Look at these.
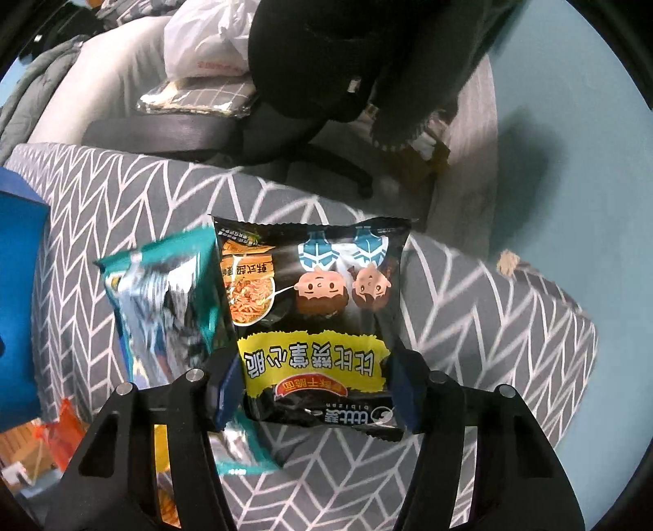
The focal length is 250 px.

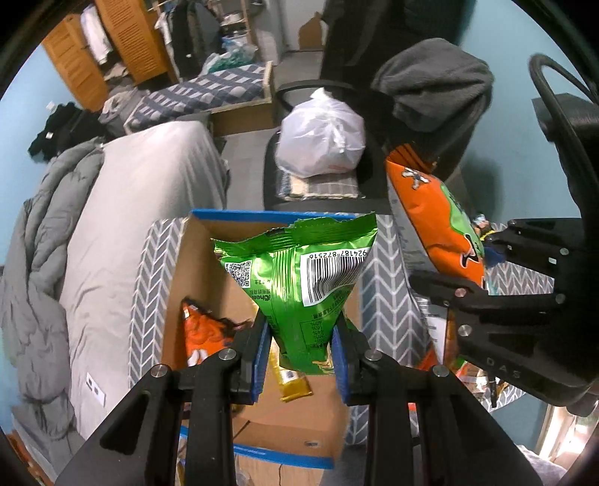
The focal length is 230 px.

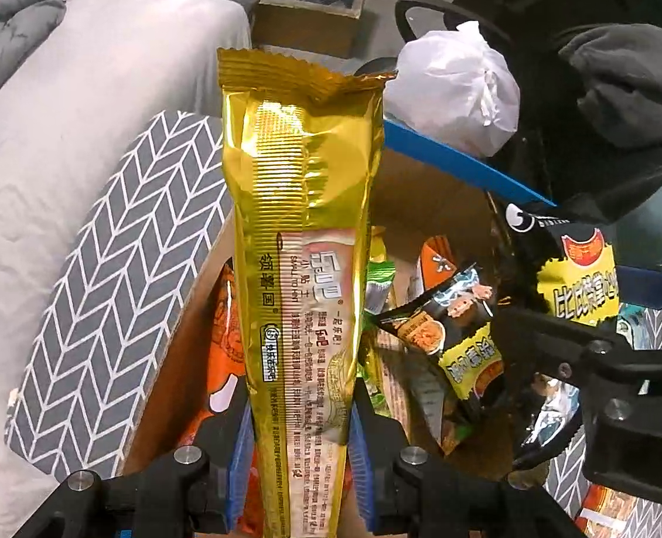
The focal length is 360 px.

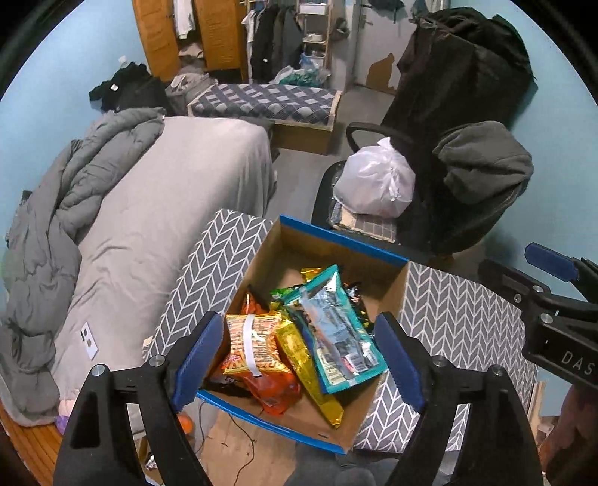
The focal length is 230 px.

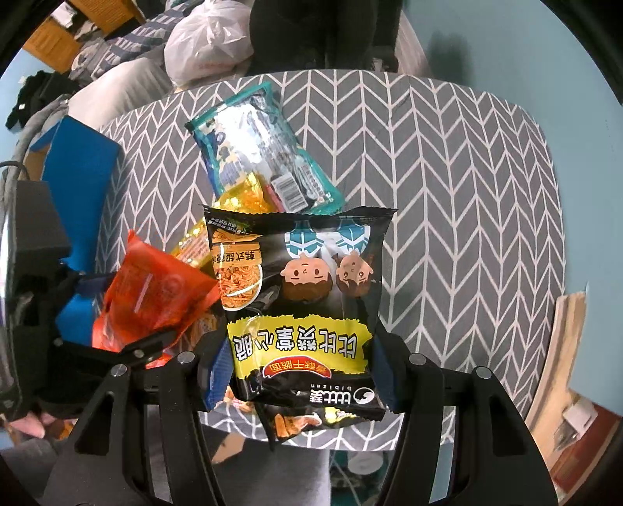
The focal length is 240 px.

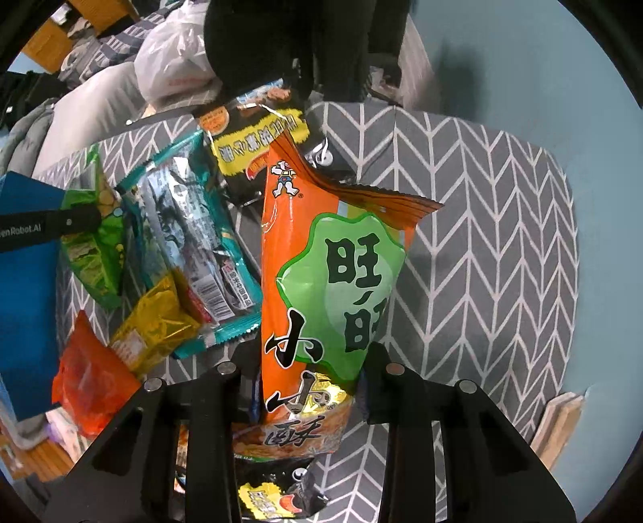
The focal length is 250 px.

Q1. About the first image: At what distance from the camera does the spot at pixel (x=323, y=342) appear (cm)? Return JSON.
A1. {"estimate_cm": 9}

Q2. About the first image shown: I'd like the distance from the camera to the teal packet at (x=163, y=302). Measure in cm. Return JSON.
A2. {"estimate_cm": 10}

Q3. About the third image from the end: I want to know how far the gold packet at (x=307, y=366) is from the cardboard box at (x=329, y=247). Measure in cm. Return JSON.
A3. {"estimate_cm": 19}

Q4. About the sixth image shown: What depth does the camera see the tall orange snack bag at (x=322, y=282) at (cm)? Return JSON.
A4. {"estimate_cm": 8}

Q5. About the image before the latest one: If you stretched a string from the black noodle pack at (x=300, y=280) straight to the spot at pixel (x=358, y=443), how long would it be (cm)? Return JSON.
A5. {"estimate_cm": 20}

